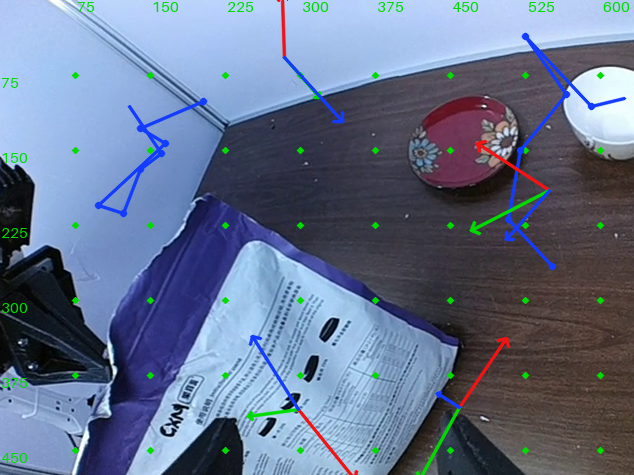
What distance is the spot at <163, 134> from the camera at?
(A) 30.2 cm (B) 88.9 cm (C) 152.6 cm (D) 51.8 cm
B

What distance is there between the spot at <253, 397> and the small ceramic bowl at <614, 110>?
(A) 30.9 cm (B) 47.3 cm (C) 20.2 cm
B

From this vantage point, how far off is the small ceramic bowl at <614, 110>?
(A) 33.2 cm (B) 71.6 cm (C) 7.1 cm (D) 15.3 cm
A

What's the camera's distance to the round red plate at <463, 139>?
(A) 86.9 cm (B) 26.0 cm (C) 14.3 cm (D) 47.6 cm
D

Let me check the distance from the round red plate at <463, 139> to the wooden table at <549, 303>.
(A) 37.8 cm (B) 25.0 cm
B

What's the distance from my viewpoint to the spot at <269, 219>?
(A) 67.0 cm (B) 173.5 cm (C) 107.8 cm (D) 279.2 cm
A

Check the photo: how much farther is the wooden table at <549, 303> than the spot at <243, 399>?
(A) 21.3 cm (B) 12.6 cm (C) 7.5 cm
B

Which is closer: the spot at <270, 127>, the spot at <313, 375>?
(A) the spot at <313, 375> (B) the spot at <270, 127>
A

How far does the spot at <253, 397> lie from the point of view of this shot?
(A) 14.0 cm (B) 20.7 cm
B

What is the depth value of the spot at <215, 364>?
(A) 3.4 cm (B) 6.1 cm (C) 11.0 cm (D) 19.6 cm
D

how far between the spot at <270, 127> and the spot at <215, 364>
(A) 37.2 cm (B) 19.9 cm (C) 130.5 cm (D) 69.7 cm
D

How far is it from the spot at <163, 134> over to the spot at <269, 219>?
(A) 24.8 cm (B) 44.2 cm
B

